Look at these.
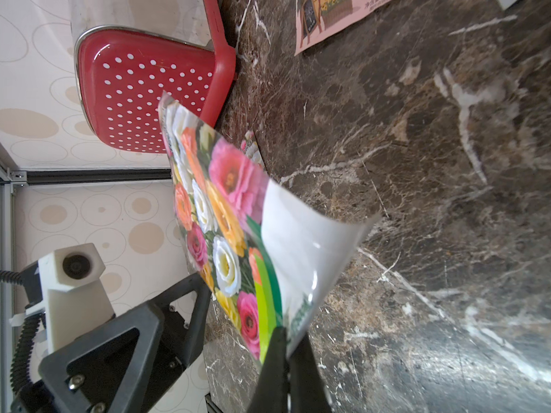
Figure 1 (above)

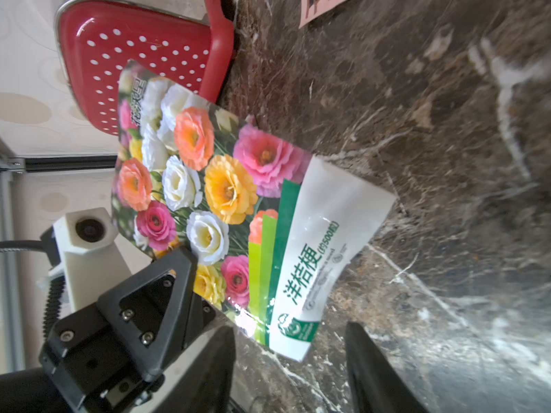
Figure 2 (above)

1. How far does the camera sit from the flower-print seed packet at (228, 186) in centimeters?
12
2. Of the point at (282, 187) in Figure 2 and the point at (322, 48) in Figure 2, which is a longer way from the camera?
point at (322, 48) in Figure 2
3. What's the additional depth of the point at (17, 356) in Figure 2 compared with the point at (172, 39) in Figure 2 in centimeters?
34
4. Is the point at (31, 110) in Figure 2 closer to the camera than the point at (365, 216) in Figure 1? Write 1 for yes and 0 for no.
0
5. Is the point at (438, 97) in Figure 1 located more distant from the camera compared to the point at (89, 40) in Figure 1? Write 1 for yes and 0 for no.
0
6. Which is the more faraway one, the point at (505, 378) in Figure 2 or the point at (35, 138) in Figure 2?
point at (35, 138) in Figure 2
